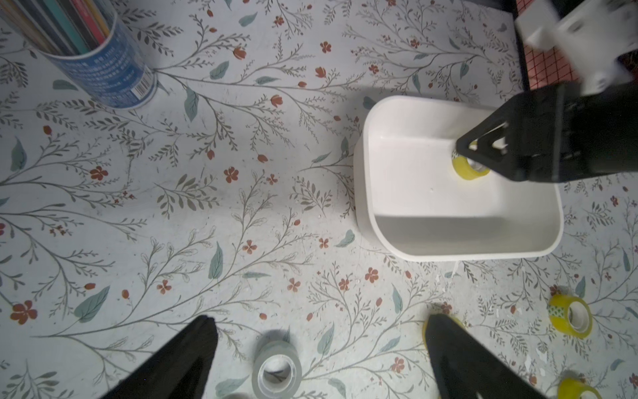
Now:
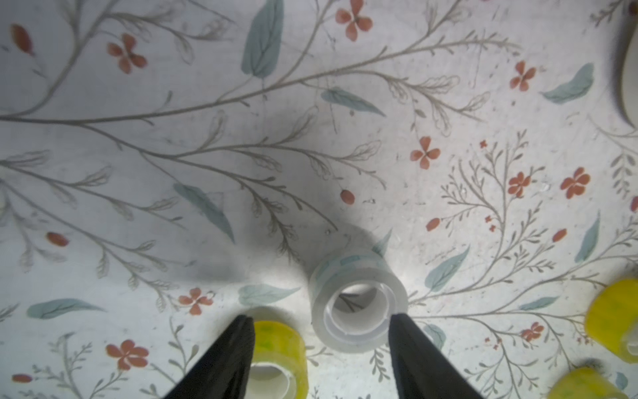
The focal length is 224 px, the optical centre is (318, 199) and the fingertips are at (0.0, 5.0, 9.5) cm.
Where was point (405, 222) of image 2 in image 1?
[295, 320]
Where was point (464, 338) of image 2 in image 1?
[356, 382]
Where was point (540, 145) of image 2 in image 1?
[345, 265]
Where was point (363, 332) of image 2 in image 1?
[282, 390]
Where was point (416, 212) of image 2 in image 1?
[299, 313]
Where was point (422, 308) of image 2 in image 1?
[322, 368]
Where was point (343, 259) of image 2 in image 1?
[265, 349]
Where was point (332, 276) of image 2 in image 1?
[260, 360]
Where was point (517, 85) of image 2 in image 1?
[323, 246]
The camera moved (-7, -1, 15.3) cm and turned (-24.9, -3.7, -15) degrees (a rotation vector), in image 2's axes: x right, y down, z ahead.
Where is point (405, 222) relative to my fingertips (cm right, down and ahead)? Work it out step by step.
Same point in image 1: (295, 320)
Lens distortion: small
Corrected for the turn = (295, 320) rotated by (24.9, 3.7, 15) degrees = (296, 206)
Parallax in x = 296 − 405 = -109 px
Pixels from centre = 296 − 318 = -22 px
Depth = (focal length × move right − pixels from centre × move ahead) / parallax = (224 × (-7) − (-22) × 15.3) / (-109) = (-1568 − (-336.6)) / (-109) = -1231.4 / (-109) = 11.3 cm
Right of the camera = (x − centre x) × depth / focal length = (405 − 318) × 11.3 / 224 = 4.4 cm
Down from the camera = (y − centre y) × depth / focal length = (222 − 199) × 11.3 / 224 = 1.2 cm
Offset = (right, down, depth) − fingertips = (4.4, 1.2, 11.3) − (0.0, 5.0, 9.5) = (4.4, -3.8, 1.8) cm
Would closing now pinch that exact spot? no
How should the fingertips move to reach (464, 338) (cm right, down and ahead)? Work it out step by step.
Same point in image 1: (356, 382)
Lens distortion: small
Corrected for the turn = (356, 382) rotated by (24.9, 3.7, 15) degrees = (334, 262)
Parallax in x = 334 − 464 = -130 px
Pixels from centre = 334 − 318 = 16 px
Depth = (focal length × move right − pixels from centre × move ahead) / parallax = (224 × (-7) − 16 × 15.3) / (-130) = (-1568 − 244.8) / (-130) = -1812.8 / (-130) = 13.9 cm
Right of the camera ≈ 9.0 cm
Down from the camera ≈ 8.1 cm
Offset = (right, down, depth) − fingertips = (9.0, 8.1, 13.9) − (0.0, 5.0, 9.5) = (9.0, 3.1, 4.4) cm
Would closing now pinch that exact spot? no
